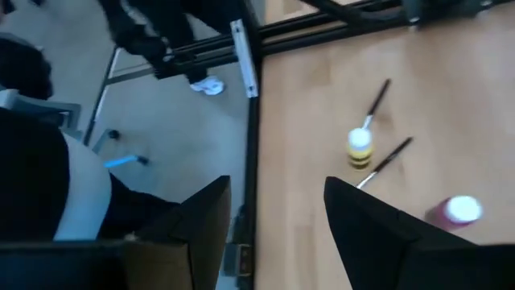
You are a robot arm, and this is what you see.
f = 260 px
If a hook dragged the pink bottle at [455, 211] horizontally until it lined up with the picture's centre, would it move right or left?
Left

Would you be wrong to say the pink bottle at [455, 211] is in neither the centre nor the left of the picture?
No

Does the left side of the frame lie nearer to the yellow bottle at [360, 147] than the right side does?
No

